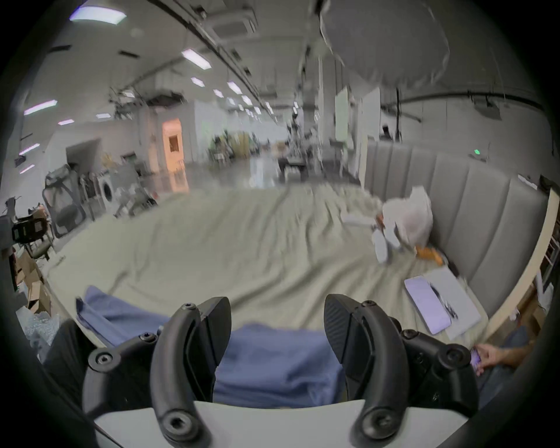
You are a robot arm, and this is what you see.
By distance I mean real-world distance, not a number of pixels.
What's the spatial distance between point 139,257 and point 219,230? 32.5 centimeters
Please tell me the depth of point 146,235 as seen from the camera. 56.8 centimeters
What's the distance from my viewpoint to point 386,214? 58.8 centimeters
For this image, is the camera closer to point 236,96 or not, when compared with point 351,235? No
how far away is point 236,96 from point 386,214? 796.5 centimeters
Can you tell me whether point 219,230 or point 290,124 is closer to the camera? Point 219,230
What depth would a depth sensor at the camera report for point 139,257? 43.8 centimeters
